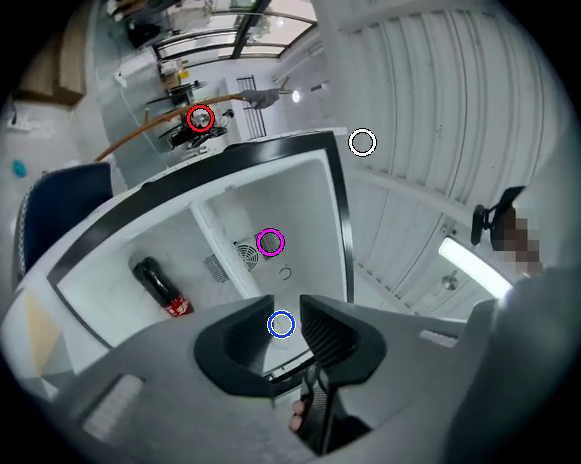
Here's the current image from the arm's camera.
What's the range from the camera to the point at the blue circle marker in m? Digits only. 0.335
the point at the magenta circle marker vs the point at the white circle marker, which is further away point at the white circle marker
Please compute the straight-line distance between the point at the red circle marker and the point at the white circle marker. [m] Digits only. 3.354
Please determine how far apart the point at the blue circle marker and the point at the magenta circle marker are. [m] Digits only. 0.238
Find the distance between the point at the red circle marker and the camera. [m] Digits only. 2.231
